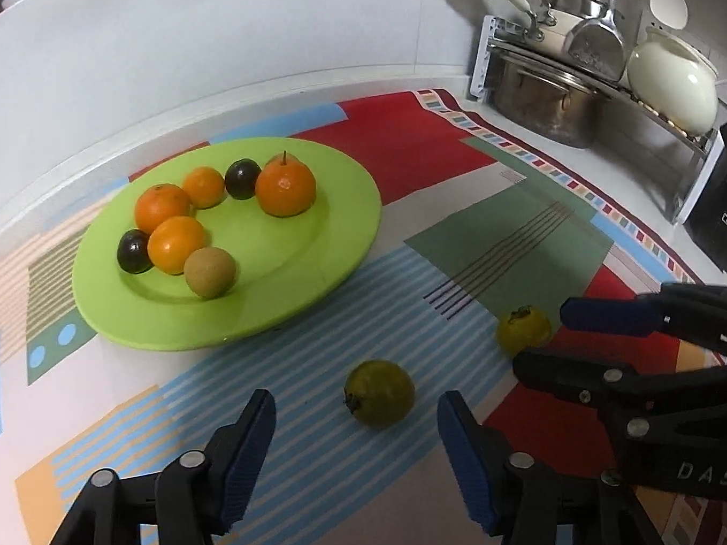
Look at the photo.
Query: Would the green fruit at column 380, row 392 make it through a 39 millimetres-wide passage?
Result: yep
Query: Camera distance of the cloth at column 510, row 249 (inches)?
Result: 8.3 inches
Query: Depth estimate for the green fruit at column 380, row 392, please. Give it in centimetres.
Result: 12.2 centimetres
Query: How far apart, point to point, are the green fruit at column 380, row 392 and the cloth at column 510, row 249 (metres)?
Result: 0.154 metres
